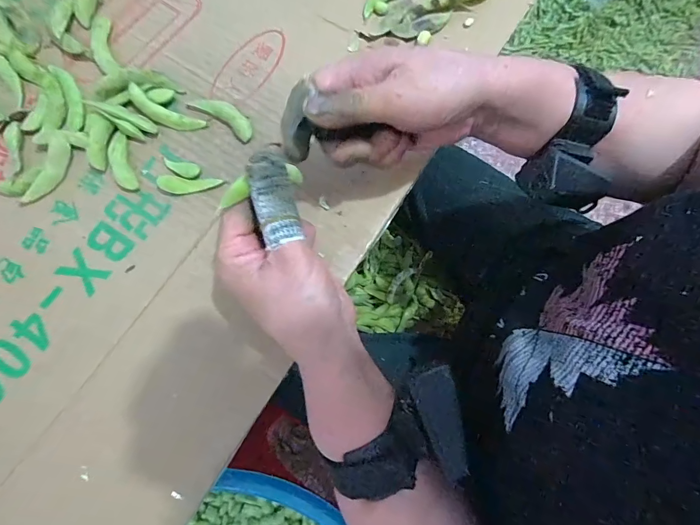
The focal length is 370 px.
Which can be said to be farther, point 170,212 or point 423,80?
point 170,212

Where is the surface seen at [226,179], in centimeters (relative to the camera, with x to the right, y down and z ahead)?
(-10.2, -6.8, 30.6)

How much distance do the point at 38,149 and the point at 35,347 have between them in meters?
0.158

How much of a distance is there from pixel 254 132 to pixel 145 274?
14.6 centimetres

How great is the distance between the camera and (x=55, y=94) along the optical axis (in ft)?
1.011

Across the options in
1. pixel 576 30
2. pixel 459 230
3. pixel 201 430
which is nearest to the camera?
pixel 201 430

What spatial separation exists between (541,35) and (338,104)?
1.281m

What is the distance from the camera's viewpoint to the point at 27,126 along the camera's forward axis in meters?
0.303

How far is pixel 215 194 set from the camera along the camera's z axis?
12.00 inches

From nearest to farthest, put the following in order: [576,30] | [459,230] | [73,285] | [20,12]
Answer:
[73,285] < [20,12] < [459,230] < [576,30]

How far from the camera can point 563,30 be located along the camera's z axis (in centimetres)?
116.5

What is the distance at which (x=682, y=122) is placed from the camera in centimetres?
27.2

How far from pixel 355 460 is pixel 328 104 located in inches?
8.43

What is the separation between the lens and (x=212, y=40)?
34.3 cm

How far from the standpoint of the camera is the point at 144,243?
295mm

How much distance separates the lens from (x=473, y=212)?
0.504 meters

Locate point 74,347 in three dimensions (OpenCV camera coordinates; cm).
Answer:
(-20.1, 6.2, 27.1)

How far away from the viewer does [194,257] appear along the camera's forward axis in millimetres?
294

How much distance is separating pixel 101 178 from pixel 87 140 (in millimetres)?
31

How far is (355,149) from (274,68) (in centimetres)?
15.2

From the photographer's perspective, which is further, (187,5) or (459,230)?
(459,230)

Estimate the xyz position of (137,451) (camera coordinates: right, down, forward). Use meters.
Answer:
(-0.143, 0.127, 0.250)

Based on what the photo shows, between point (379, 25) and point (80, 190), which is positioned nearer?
point (80, 190)
